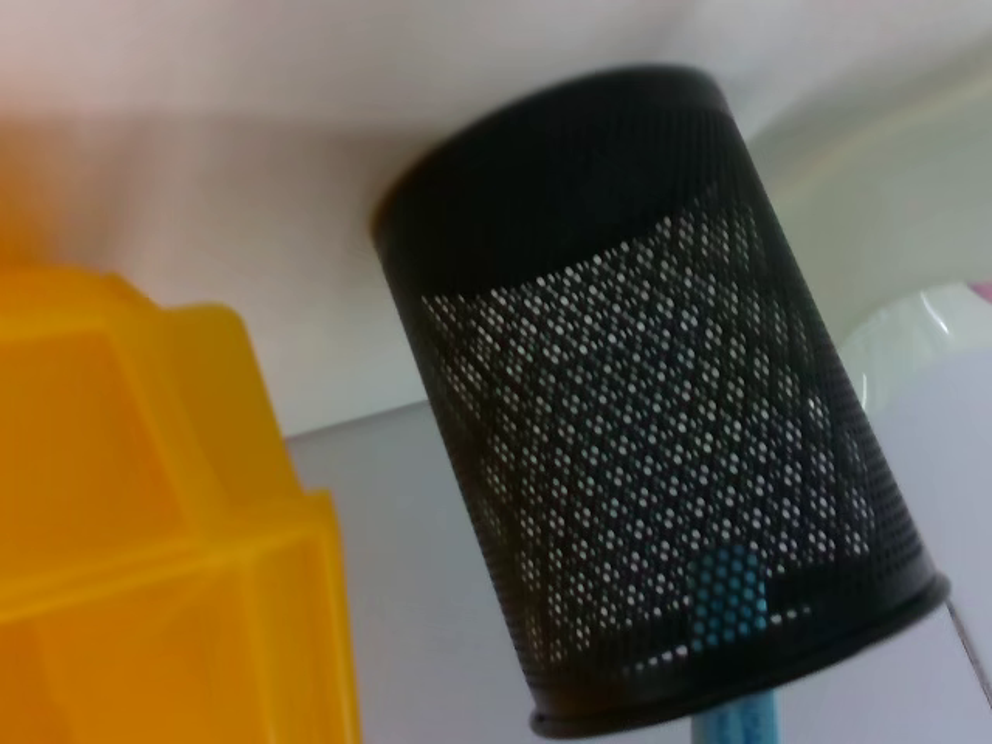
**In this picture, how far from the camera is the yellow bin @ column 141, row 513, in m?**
It's about 0.111 m away.

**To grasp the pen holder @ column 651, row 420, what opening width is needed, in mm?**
75 mm

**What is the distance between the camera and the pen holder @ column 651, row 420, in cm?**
Estimated at 15.7 cm.

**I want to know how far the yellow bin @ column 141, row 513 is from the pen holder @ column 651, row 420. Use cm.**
About 8.2 cm.

